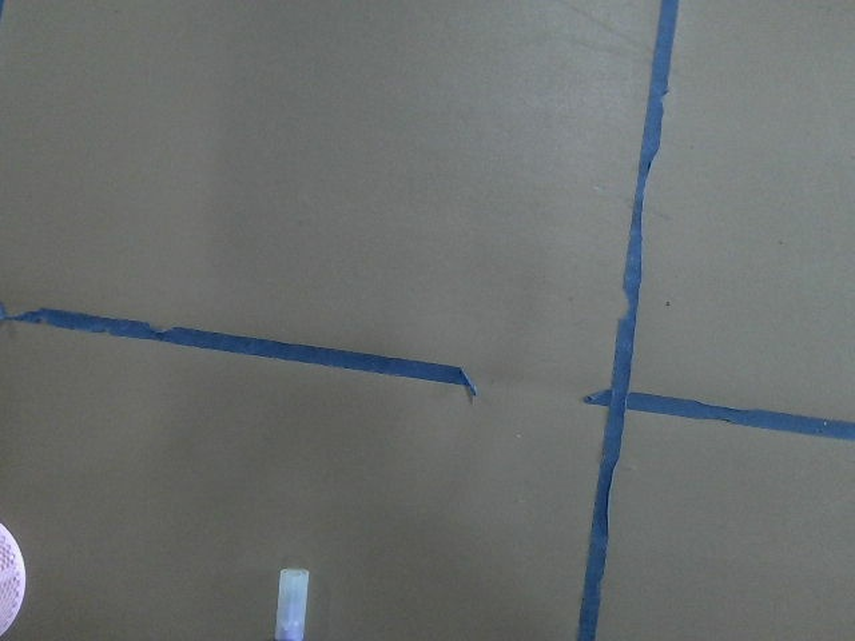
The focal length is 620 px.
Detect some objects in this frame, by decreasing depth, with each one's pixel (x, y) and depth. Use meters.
- blue tape: [222, 342]; 0.355 m
- blue tape: [812, 426]; 0.347 m
- blue tape: [588, 620]; 0.342 m
- white cylindrical object: [291, 610]; 0.341 m
- white round object: [12, 568]; 0.339 m

